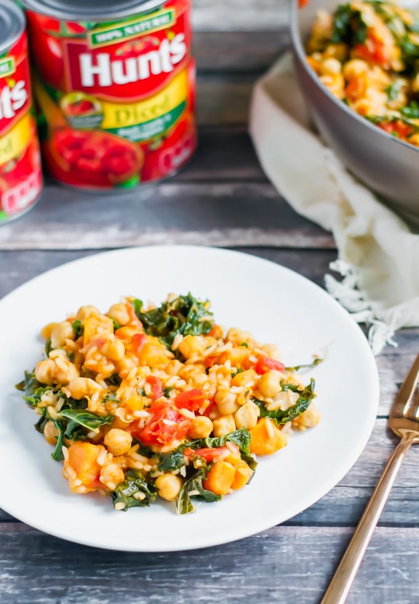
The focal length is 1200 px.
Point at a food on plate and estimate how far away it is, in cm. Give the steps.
Position in the image: (162, 402)
Opposite edges: (17, 387), (318, 416)
Apparent size = sqrt((318 - 17)^2 + (416 - 387)^2) = 302 px
Real size ≈ 12.0 cm
Depth = focal length * real size / apparent size = 1200 * 12.0 / 302 = 47.7 cm
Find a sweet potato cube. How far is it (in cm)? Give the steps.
Position in the image: (84, 463)
Opposite edges: (77, 442), (93, 489)
Apparent size = sqrt((93 - 77)^2 + (489 - 442)^2) = 50 px
Real size ≈ 1.9 cm
Depth = focal length * real size / apparent size = 1200 * 1.9 / 50 = 45.6 cm
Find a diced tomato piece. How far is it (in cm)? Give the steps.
Position in the image: (162, 425)
Opposite edges: (131, 432), (188, 417)
Apparent size = sqrt((188 - 131)^2 + (432 - 417)^2) = 59 px
Real size ≈ 2.3 cm
Depth = focal length * real size / apparent size = 1200 * 2.3 / 59 = 46.8 cm
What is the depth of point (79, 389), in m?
0.471
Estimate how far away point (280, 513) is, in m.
0.444
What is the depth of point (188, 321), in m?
0.517
